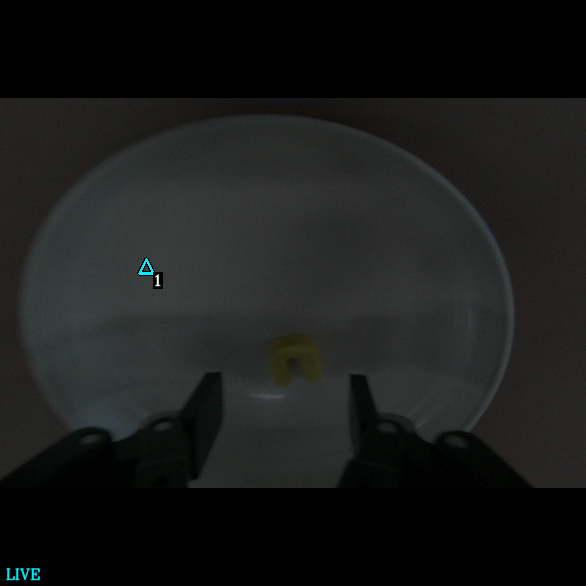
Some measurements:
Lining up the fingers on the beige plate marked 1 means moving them 6 centimetres left and 6 centimetres up.
